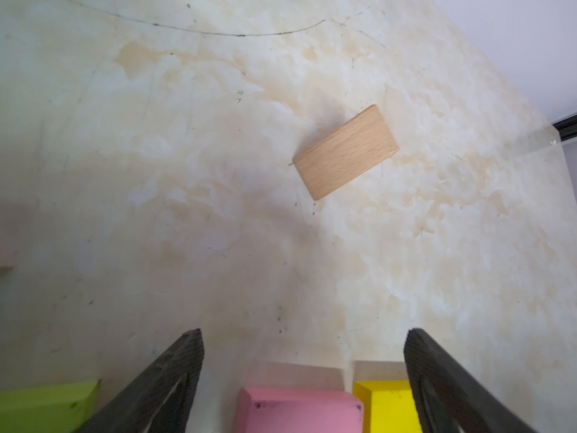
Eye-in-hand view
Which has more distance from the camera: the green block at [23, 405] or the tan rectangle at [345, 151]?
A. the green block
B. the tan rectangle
B. the tan rectangle
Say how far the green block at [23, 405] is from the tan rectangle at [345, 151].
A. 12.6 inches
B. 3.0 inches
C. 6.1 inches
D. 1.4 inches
C. 6.1 inches
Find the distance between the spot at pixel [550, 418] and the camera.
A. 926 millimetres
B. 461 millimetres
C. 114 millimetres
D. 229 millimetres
D. 229 millimetres
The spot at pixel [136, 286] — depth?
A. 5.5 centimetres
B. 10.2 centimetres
B. 10.2 centimetres
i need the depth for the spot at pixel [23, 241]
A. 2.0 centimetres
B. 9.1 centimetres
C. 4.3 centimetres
B. 9.1 centimetres
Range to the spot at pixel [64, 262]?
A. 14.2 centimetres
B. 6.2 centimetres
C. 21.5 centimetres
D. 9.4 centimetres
D. 9.4 centimetres
